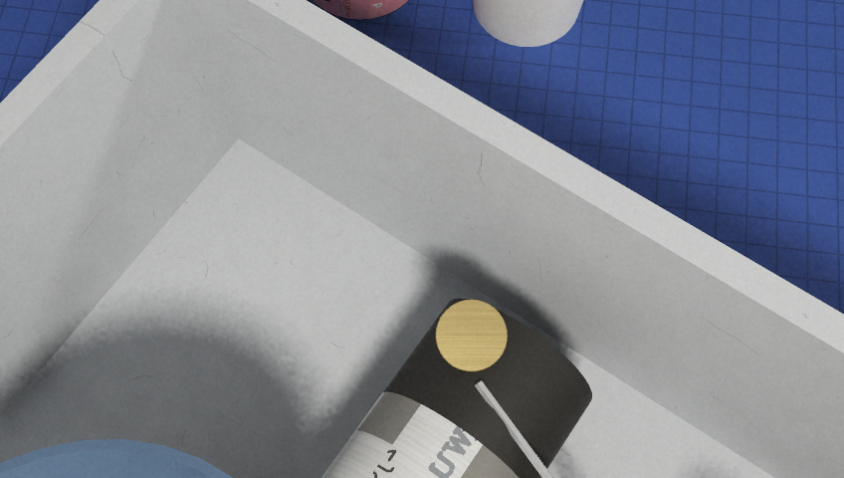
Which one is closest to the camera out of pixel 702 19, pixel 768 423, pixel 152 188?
pixel 768 423

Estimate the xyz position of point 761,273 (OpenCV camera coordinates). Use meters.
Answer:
(0.093, 0.009, 0.304)

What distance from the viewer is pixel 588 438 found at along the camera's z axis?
1.326 ft

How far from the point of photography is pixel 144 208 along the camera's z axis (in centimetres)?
41.9

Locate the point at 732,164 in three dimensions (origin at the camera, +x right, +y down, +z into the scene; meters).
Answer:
(0.127, -0.030, 0.452)

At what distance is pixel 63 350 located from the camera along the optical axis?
42.0cm

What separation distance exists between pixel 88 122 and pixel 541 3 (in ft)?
0.612

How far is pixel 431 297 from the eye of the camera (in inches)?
16.81

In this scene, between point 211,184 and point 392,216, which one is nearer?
point 392,216

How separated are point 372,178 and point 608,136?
4.44 inches

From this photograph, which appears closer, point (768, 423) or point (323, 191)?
point (768, 423)

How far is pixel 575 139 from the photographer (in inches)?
18.01

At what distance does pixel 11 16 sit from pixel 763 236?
1.093ft

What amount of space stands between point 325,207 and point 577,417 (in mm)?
136

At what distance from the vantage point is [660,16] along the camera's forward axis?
18.95 inches

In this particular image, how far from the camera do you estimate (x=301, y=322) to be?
424mm

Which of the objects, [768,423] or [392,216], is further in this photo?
[392,216]

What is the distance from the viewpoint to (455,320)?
352 millimetres

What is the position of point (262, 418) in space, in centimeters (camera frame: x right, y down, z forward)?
(-5.9, 6.6, 40.9)

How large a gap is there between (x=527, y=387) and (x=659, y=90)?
172 mm

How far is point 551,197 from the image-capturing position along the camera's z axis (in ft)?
1.066

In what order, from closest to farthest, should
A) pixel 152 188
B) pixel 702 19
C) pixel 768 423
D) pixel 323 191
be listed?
pixel 768 423, pixel 152 188, pixel 323 191, pixel 702 19

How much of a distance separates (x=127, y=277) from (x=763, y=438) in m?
0.243
